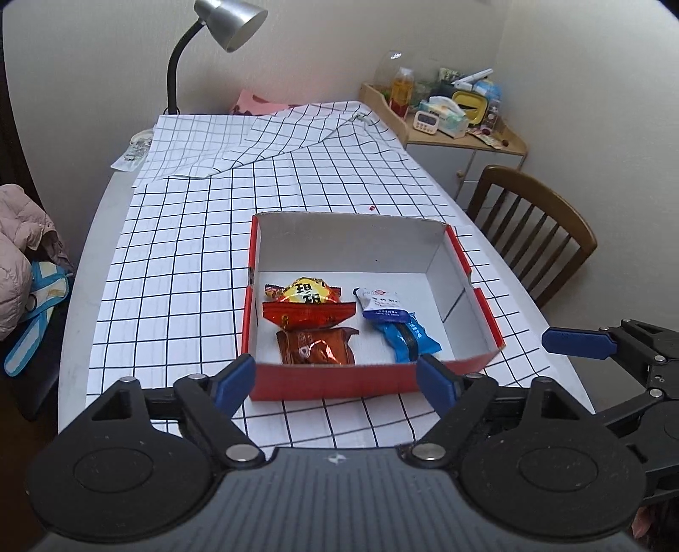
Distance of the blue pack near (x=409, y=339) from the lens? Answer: 39.4cm
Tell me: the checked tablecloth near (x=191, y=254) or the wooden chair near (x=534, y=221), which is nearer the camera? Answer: the checked tablecloth
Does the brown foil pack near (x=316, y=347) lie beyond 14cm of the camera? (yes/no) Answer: yes
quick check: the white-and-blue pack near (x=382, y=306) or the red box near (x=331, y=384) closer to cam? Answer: the red box
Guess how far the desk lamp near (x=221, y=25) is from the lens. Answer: 50.8cm
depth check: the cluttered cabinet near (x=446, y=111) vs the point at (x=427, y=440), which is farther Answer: the cluttered cabinet near (x=446, y=111)
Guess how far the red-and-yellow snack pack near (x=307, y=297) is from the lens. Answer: 37.8cm
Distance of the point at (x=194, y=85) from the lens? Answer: 80.0cm
